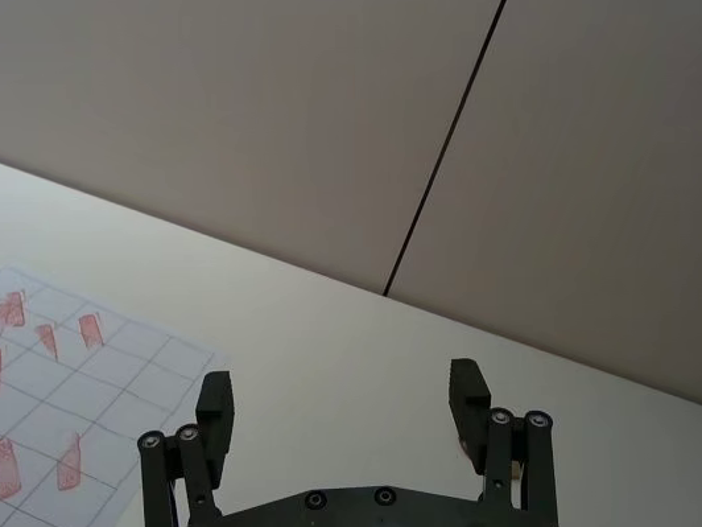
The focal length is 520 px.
How far from the camera would you say pixel x=280, y=164 is?

0.544 m

Is distance camera to pixel x=539, y=57 smaller than 0.2 m? (yes/no)

no

Does pixel x=397, y=521 sit beyond the 0.06 m mark from the camera? (yes/no)

yes

How far away does pixel x=635, y=523 sit from the point where this was shot?

0.429 m

Work out which of pixel x=494, y=340 and pixel x=612, y=526 is closer to the camera.

pixel x=612, y=526

how far is it pixel x=612, y=526 to pixel x=635, y=523

0.026 m

I'd like the distance from the camera to pixel x=391, y=225.

0.561 m

